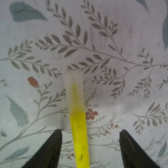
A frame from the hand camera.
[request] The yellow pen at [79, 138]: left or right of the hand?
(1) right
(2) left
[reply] 2
